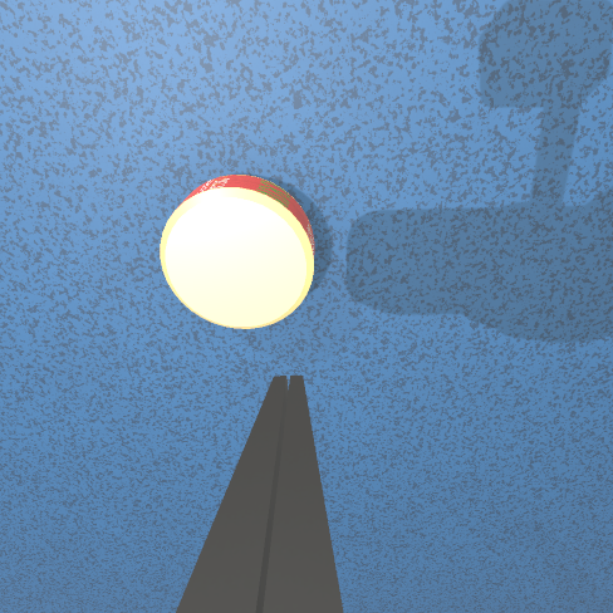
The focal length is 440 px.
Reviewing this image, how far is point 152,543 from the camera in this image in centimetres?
43.4

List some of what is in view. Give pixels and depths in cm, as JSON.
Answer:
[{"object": "can", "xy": [239, 251], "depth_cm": 23.6}]

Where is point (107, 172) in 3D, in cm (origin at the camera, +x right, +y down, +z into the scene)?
(-11.2, -7.5, 25.2)

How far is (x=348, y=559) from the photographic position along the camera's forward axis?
1.449 ft

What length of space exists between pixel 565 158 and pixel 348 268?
0.443 feet

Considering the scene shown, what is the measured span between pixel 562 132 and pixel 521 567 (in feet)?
1.416

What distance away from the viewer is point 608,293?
11.06 inches

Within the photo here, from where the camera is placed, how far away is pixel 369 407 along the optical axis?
13.22 inches

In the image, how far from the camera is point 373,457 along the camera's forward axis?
36.4cm

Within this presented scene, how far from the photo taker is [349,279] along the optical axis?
281 millimetres

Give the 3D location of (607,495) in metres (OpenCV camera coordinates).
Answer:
(0.273, 0.172, 0.382)

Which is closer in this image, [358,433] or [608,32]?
[608,32]

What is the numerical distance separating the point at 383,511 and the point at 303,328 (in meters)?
0.217

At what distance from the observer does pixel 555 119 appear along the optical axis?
231 mm

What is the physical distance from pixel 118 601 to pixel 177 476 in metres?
0.242

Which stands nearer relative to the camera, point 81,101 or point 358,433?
point 81,101

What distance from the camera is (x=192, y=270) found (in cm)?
24.2

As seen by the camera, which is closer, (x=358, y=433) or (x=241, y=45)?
(x=241, y=45)
